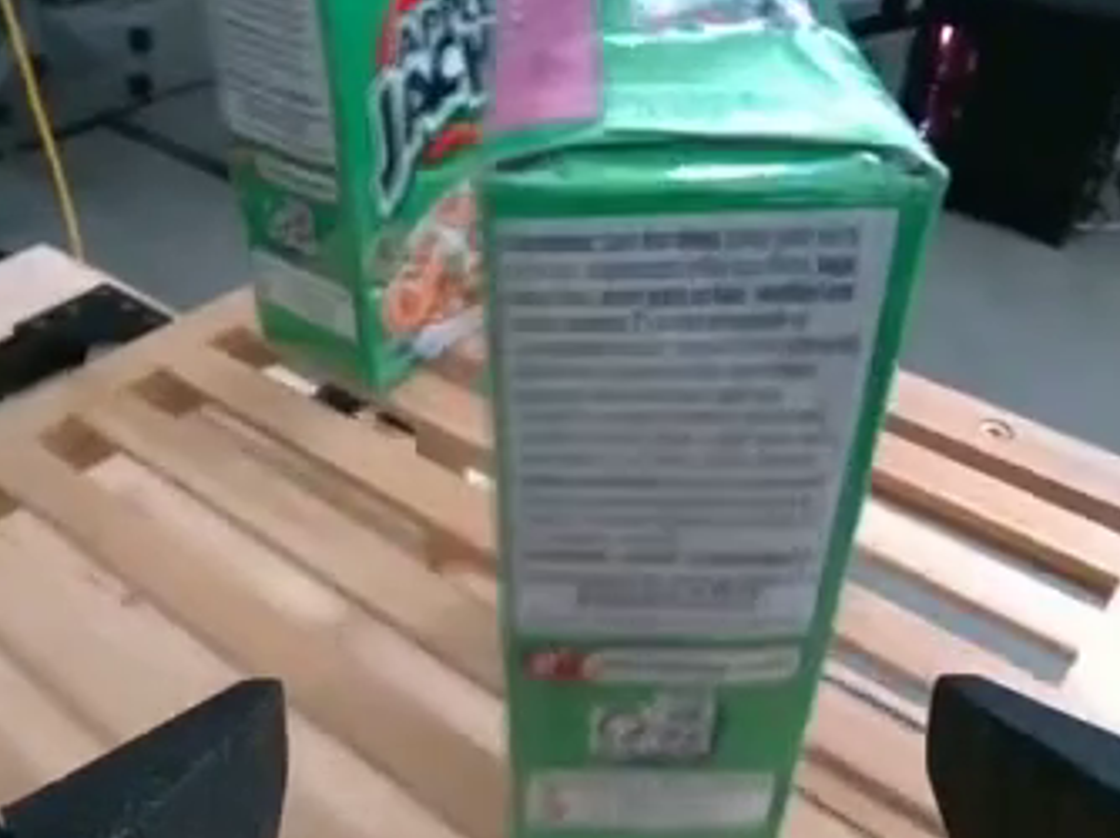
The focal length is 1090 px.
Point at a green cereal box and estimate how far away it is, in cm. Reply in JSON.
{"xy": [715, 175], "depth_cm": 9.9}
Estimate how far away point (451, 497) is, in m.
0.247
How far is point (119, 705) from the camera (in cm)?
20.6
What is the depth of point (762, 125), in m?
0.100
